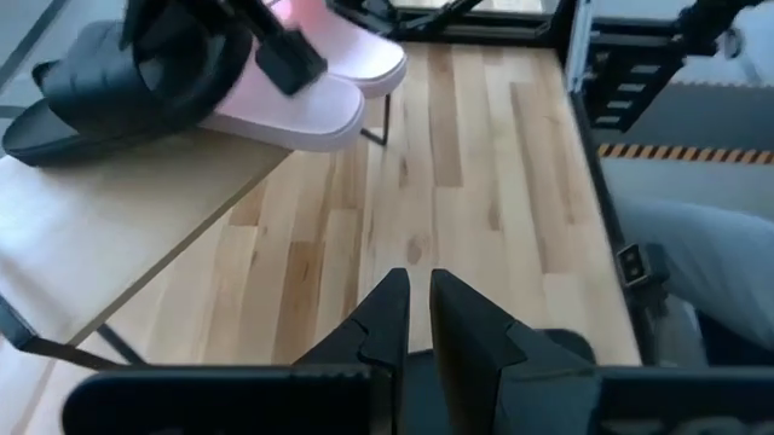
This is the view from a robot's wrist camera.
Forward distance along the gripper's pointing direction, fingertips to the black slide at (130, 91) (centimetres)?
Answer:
16.5 centimetres
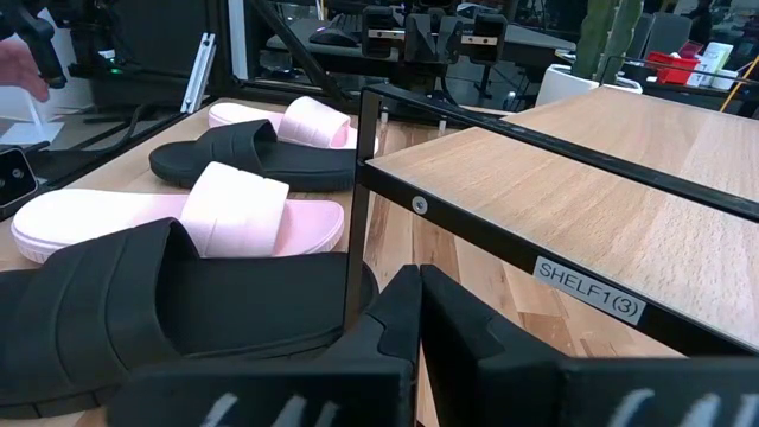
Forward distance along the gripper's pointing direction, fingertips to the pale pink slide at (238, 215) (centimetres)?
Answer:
17.6 centimetres
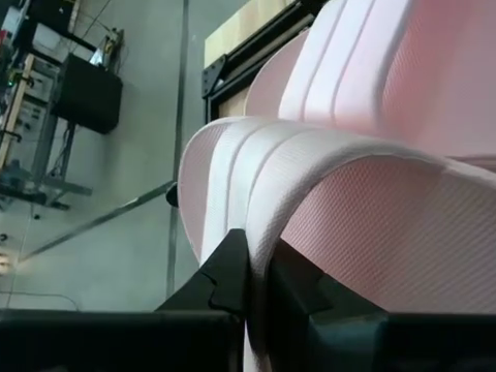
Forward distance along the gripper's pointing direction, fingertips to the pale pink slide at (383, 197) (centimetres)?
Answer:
2.7 centimetres
